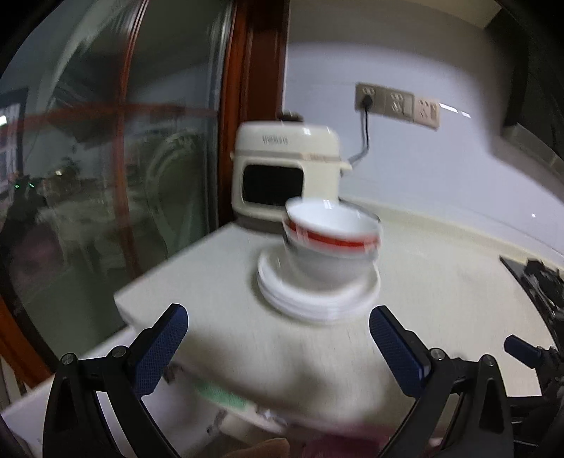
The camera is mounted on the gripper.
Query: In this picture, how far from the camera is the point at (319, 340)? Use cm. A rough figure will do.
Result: I'd say 19 centimeters.
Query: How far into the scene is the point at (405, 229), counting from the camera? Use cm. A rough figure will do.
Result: Around 51 centimeters.
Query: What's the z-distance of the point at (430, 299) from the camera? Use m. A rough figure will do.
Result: The camera is 0.25 meters from the point at (430, 299).
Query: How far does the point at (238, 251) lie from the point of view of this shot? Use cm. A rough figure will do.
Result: Around 34 centimeters.
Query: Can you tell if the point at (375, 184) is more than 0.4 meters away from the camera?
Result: Yes.
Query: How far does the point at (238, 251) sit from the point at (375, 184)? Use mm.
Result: Approximately 432 millimeters.
